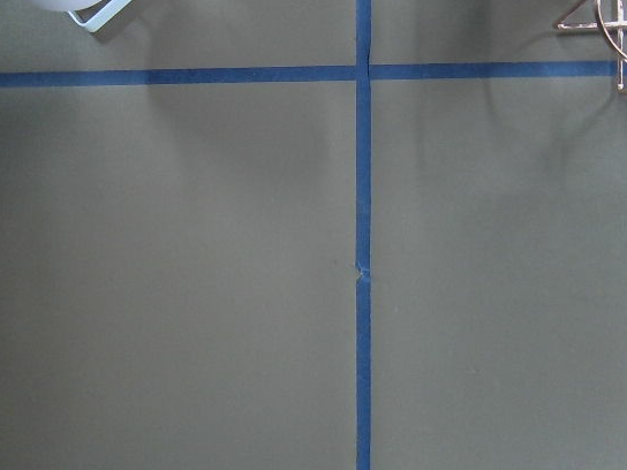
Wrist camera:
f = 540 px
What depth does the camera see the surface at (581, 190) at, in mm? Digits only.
361
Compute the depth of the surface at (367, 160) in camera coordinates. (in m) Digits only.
0.365
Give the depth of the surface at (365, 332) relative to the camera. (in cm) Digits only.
37.4
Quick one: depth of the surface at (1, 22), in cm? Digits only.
36.8
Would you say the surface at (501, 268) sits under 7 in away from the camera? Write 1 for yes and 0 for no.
0
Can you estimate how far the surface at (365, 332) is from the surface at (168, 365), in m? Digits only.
0.142
